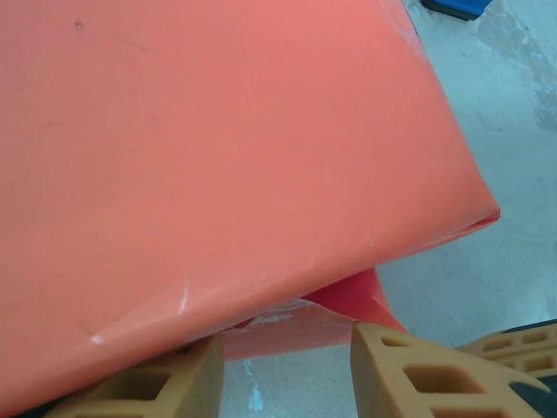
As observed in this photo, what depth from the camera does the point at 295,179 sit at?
7.8 cm

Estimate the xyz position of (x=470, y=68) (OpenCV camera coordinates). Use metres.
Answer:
(0.144, -0.106, 0.281)

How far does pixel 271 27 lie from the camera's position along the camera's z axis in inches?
3.50

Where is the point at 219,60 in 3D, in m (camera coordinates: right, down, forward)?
(-0.012, -0.031, 0.080)

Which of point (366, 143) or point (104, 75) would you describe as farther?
point (366, 143)

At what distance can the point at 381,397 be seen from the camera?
0.224ft

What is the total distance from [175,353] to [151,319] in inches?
0.79

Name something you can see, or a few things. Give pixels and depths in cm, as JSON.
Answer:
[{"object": "paper", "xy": [196, 136], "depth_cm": 7.2}]

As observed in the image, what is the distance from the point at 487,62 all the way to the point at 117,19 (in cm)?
30.9

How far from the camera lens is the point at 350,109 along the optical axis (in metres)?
0.091

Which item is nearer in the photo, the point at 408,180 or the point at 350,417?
the point at 408,180

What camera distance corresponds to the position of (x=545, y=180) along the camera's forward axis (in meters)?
0.284

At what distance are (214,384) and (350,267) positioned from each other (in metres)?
0.040

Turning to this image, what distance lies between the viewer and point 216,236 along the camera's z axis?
0.225 feet

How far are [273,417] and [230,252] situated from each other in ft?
0.320

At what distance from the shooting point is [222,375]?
3.76 inches

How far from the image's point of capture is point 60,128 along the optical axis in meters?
0.065

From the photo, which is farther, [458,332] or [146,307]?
[458,332]
